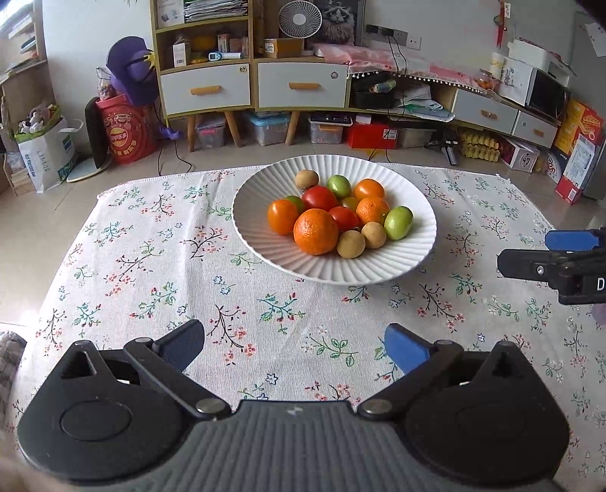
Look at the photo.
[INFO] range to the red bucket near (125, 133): 1.000 m
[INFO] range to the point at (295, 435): 0.051 m
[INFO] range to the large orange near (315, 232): 0.235 m
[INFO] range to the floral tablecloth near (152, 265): 0.270 m
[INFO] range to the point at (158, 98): 1.030 m
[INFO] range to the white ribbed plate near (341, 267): 0.237 m
